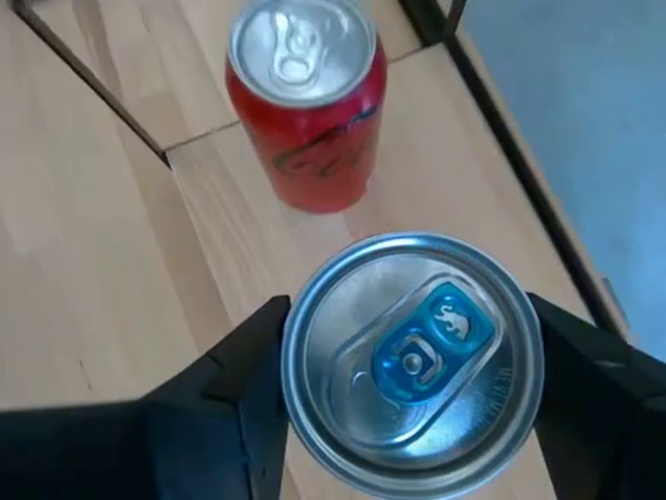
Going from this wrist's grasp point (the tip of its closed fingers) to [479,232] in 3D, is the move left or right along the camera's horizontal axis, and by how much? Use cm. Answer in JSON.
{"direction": "right", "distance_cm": 7.1}

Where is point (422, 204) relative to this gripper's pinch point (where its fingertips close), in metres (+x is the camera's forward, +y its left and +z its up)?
(0.163, -0.037, 0.046)

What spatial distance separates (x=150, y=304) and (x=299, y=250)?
0.116 meters

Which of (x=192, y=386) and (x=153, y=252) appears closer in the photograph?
(x=192, y=386)

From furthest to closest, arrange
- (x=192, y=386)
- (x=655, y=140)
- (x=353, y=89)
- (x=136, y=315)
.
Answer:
(x=655, y=140) → (x=136, y=315) → (x=353, y=89) → (x=192, y=386)

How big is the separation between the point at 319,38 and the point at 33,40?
1.014 feet

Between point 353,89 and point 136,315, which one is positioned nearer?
point 353,89

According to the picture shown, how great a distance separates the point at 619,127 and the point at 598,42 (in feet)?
0.885

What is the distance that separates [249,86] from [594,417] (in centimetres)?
14.2

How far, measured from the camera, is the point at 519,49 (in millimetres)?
1267

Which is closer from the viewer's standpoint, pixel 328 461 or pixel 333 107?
pixel 328 461

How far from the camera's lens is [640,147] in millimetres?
1183

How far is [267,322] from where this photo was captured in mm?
91

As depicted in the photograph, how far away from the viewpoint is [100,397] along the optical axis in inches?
11.75

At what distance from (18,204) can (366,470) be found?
341 mm

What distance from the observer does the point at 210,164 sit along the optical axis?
281 mm

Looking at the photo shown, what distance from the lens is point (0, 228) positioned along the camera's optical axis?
0.324 m

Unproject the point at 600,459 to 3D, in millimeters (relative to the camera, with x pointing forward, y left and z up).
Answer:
(65, -40, -32)

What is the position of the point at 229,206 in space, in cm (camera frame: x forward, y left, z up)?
(27.5, 6.1, 2.6)

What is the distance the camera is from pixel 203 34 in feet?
1.147

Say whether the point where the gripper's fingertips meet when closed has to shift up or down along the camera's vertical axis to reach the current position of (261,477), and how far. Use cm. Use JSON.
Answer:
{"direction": "down", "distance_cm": 1.9}

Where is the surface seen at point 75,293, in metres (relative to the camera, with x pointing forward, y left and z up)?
(0.313, 0.173, -0.030)

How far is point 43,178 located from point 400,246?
33.0 cm

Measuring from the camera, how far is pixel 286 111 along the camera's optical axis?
16.3 cm

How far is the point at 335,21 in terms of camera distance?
0.506 feet

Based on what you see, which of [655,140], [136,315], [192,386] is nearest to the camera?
[192,386]

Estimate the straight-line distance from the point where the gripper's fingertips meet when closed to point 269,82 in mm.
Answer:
100
